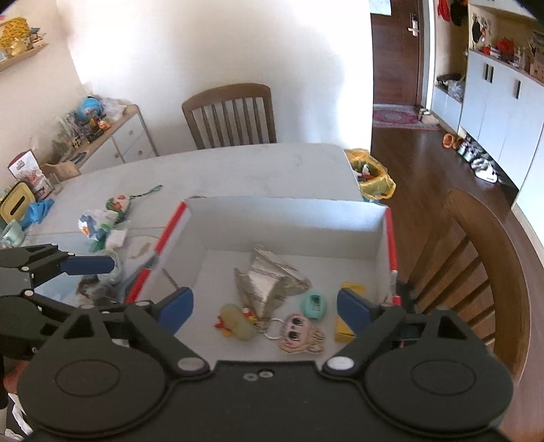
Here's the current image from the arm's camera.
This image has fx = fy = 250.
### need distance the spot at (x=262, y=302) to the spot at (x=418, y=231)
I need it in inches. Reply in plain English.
The distance separating the spot at (x=262, y=302) and the spot at (x=418, y=231) is roughly 52.2 inches.

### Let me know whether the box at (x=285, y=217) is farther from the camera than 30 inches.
No.

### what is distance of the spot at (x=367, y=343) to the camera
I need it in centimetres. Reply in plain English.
From the lens, the spot at (x=367, y=343) is about 6.5 centimetres away.

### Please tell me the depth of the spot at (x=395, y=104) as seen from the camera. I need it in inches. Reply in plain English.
The spot at (x=395, y=104) appears at a camera distance of 97.5 inches.

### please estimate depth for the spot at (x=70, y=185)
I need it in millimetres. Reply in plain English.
The depth of the spot at (x=70, y=185) is 760 millimetres.

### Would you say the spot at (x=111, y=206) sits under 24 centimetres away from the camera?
No.

